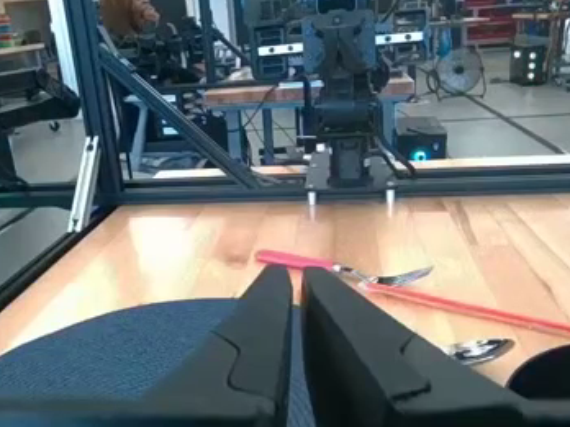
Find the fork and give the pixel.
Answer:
(348, 270)

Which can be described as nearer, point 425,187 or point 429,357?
point 429,357

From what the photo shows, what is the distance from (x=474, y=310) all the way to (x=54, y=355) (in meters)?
0.377

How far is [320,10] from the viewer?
58.8 centimetres

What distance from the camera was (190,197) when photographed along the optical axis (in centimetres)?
86.1

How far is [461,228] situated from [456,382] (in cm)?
65.7

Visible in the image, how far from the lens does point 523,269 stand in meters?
0.578

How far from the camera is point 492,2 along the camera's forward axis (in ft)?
15.327

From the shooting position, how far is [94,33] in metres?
0.767

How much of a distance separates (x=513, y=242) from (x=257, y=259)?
299mm

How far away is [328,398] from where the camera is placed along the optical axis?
0.087 metres

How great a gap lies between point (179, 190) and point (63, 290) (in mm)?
316

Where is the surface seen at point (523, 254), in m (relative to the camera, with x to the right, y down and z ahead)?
(0.263, 0.045, 0.608)

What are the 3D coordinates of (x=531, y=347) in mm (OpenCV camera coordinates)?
(199, 109, 446)

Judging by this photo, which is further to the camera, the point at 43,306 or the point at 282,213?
the point at 282,213

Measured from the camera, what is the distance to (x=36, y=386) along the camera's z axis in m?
0.406

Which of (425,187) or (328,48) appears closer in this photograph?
(328,48)

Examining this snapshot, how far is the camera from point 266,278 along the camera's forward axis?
98 millimetres

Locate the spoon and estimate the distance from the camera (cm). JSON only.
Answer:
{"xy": [477, 350], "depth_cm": 44.0}
